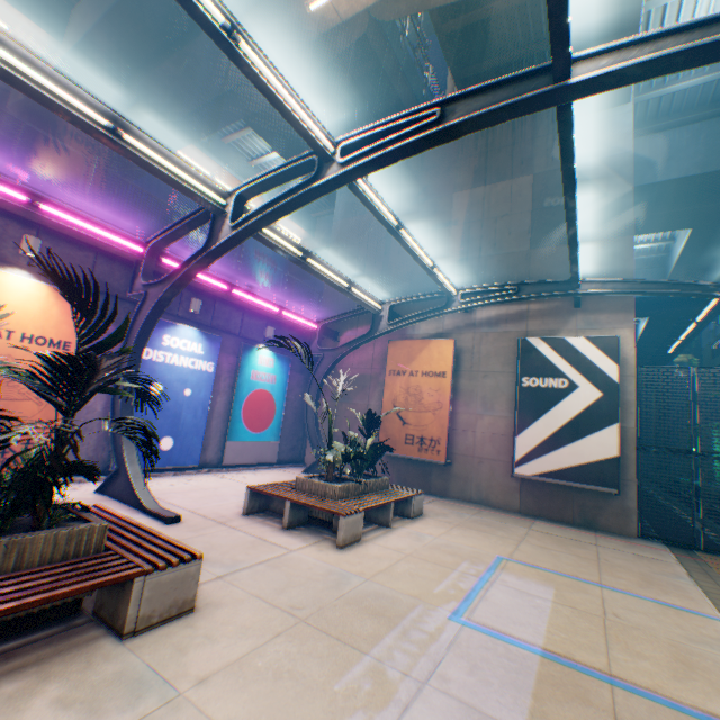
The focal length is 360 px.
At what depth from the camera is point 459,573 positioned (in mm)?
6027

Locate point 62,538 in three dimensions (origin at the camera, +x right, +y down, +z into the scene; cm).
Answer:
(-299, 179, 361)

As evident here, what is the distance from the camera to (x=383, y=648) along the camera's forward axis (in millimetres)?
3785

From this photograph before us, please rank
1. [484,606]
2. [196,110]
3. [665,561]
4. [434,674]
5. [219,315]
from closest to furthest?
[434,674], [484,606], [665,561], [219,315], [196,110]

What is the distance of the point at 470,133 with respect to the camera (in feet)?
17.3

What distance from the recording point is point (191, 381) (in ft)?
37.6

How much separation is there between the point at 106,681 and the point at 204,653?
30.4 inches

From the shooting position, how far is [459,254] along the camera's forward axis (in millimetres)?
14352

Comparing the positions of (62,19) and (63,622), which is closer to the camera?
(63,622)

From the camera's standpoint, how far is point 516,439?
11172mm

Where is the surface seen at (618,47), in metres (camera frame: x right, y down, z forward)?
(3.03, -3.66, 4.22)

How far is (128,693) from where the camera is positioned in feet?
9.34

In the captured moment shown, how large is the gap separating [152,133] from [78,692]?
676 inches

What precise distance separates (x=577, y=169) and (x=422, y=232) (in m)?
5.84

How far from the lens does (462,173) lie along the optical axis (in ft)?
49.2

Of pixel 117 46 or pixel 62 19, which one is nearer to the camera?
pixel 117 46

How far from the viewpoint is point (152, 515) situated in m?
7.11

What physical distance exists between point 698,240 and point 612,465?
689 inches

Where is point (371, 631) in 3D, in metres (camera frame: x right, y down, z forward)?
(0.13, 3.07, 4.06)

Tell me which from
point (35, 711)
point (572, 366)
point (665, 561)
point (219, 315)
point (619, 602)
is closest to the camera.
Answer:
point (35, 711)

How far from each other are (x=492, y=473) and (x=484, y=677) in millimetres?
9253

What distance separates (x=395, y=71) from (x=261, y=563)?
1735 cm

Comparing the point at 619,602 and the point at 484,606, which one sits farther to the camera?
the point at 619,602
